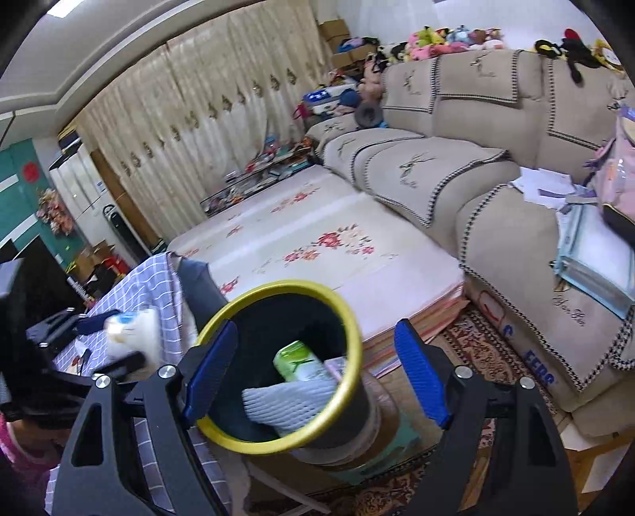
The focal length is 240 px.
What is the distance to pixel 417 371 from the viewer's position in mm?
84

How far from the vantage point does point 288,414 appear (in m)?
0.292

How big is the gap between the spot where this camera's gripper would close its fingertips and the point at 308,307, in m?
0.209

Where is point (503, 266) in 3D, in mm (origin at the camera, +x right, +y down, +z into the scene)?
(518, 18, 527)

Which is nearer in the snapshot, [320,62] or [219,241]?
[219,241]

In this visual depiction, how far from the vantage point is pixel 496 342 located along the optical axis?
0.696m

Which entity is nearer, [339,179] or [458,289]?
[458,289]

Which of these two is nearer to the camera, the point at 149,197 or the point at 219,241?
the point at 219,241

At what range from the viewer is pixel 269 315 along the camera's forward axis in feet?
1.179

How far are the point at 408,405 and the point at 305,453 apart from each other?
49.4 cm

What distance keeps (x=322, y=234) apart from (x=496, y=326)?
95.9cm

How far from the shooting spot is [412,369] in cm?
8.8

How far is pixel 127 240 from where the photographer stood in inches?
75.93

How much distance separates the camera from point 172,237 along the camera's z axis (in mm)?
2618

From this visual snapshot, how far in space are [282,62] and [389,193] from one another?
2.163m

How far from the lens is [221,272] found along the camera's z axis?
1.413 m

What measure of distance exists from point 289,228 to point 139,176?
212.1 centimetres

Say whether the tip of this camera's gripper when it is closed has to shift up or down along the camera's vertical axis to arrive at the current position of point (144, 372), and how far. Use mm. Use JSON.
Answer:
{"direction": "down", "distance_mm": 60}

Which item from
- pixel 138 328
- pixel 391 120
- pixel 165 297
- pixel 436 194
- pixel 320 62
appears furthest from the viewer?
pixel 320 62

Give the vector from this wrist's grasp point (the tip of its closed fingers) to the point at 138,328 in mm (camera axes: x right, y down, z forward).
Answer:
(-152, 23, 34)

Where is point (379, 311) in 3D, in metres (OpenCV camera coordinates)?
(0.220, 0.177, 0.808)

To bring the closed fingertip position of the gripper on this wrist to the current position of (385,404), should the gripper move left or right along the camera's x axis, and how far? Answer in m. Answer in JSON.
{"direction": "right", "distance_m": 0.148}

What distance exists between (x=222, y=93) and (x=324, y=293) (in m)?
2.715

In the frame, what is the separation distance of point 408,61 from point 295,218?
1498 mm

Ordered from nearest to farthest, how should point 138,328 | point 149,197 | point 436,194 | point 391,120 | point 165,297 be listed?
1. point 138,328
2. point 165,297
3. point 436,194
4. point 391,120
5. point 149,197

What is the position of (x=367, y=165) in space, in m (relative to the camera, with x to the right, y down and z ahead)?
(0.283, -0.510, 1.235)

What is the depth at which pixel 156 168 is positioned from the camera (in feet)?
7.215
